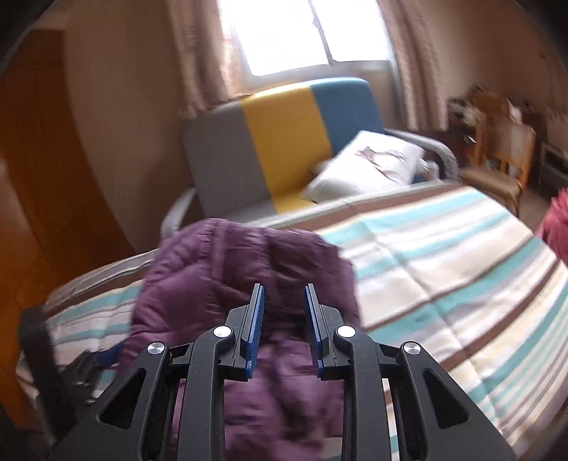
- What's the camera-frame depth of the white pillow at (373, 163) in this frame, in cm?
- 70.4 centimeters
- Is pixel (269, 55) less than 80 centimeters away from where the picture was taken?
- no
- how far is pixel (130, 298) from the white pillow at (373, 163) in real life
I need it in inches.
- 32.0 inches
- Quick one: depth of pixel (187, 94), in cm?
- 96.6 centimeters
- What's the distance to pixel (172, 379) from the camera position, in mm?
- 61 millimeters
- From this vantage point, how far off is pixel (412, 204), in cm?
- 38.1 centimeters
